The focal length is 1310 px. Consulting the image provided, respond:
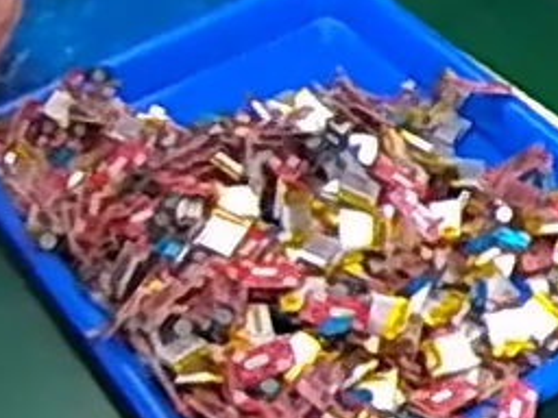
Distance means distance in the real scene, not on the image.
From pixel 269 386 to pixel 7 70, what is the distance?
316 millimetres

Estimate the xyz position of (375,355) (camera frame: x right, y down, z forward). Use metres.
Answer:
(0.041, 0.063, 0.556)

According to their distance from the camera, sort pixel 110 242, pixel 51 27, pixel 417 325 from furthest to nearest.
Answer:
pixel 51 27
pixel 110 242
pixel 417 325

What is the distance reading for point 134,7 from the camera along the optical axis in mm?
829

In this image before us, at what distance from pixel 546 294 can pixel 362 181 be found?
10.0cm

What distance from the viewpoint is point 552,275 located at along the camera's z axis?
1.926ft

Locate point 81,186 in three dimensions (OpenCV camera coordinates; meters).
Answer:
(-0.090, -0.010, 0.628)

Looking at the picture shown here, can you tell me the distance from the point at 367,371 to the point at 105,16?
35.5cm

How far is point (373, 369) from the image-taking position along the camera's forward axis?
55.5 centimetres

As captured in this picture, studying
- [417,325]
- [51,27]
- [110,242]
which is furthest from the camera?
[51,27]

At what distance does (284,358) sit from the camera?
55.7 centimetres

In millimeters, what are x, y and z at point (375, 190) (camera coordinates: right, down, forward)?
(45, -9, 610)

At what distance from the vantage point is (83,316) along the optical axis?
0.599 meters

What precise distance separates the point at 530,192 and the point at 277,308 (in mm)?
137

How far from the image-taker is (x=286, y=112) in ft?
2.045

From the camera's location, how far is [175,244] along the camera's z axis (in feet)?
1.936

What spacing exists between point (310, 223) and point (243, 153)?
0.146 feet

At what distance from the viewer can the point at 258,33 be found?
0.754m

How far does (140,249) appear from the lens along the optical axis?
60.1cm

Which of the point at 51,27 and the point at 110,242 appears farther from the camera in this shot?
the point at 51,27

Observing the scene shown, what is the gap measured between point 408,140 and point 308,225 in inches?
2.56

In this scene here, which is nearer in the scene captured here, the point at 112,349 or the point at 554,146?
the point at 112,349
